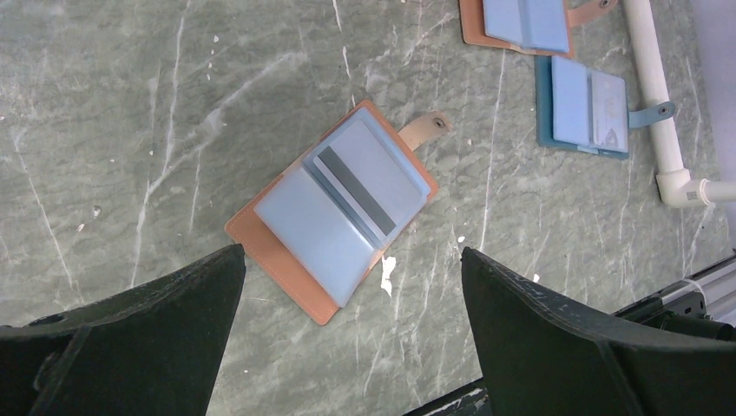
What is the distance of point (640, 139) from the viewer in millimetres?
488

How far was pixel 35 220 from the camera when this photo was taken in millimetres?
222

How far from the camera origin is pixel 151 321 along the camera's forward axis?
0.09 meters

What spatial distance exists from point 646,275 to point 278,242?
47.5 centimetres

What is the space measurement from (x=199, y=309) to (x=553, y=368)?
3.69 inches

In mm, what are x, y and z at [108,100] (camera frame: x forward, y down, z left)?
(241, -72, 168)

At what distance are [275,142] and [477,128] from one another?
0.20 m

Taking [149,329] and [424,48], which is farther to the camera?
[424,48]

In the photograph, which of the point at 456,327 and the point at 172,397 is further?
the point at 456,327

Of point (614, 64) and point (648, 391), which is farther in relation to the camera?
point (614, 64)

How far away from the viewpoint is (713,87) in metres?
0.58

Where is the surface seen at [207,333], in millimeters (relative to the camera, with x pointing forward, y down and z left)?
(115, 38, 49)

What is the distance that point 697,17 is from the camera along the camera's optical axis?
57.3 centimetres

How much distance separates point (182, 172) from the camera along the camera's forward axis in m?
0.26

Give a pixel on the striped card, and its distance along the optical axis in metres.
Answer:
(364, 178), 0.300 metres

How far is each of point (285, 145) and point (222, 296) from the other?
0.593ft

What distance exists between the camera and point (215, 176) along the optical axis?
266 mm

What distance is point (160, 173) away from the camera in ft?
0.82
